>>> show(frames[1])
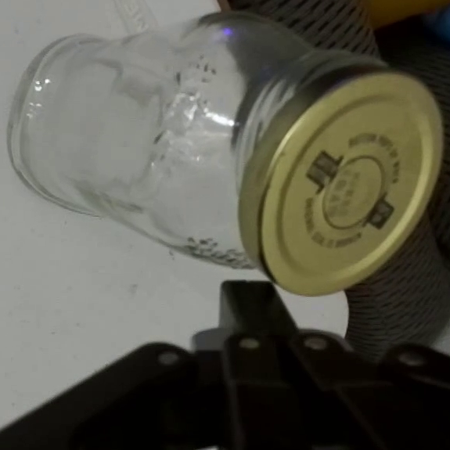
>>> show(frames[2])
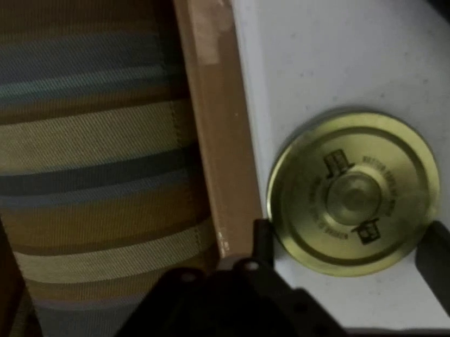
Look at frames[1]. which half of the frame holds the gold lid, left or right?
right
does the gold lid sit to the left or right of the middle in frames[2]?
right
